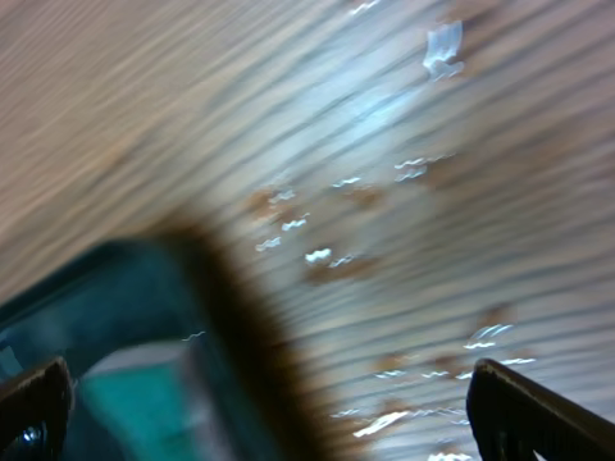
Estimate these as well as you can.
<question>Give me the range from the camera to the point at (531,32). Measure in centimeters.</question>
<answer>15.2 cm</answer>
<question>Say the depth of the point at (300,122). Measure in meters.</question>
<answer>0.176 m</answer>
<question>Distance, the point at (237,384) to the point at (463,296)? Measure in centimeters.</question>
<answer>10.6 cm</answer>
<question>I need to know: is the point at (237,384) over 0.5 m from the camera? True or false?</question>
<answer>false</answer>
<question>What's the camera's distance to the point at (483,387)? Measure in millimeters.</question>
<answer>93 mm</answer>
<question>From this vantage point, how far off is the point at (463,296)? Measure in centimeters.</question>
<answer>17.8 cm</answer>
